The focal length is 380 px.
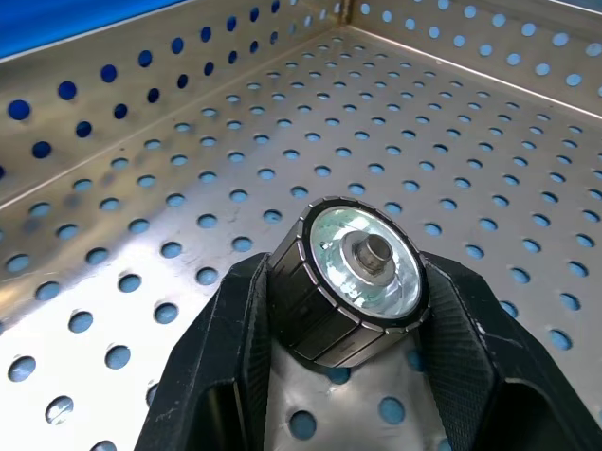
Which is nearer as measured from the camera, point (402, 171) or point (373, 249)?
point (373, 249)

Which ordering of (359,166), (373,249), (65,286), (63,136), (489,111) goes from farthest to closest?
(489,111)
(359,166)
(63,136)
(65,286)
(373,249)

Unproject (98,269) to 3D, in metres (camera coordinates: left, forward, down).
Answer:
(0.059, 0.106, 0.013)

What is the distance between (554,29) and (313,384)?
0.21 m

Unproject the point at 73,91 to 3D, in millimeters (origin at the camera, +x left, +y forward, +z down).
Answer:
(74, 119, -44)

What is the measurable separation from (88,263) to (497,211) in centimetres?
14.0

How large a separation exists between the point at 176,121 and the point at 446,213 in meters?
0.11

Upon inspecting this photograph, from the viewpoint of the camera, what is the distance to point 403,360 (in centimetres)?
9.7

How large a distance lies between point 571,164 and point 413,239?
95 millimetres

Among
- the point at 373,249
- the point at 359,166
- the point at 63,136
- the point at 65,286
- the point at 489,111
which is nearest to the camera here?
the point at 373,249

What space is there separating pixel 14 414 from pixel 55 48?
0.322 ft

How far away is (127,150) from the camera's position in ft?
0.46

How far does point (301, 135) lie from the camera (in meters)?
0.16

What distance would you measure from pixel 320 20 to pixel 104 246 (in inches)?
7.16

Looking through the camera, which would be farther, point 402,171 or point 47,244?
point 402,171

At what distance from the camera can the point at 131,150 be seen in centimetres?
14.1

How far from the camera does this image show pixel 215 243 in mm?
116

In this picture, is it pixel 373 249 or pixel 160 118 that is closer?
pixel 373 249

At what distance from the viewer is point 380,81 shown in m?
0.20

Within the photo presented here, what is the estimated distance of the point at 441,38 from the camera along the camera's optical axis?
214 mm

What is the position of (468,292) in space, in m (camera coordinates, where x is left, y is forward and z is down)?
(-0.035, 0.078, 0.014)

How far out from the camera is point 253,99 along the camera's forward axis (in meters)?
0.17

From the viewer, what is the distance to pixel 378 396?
0.299 ft
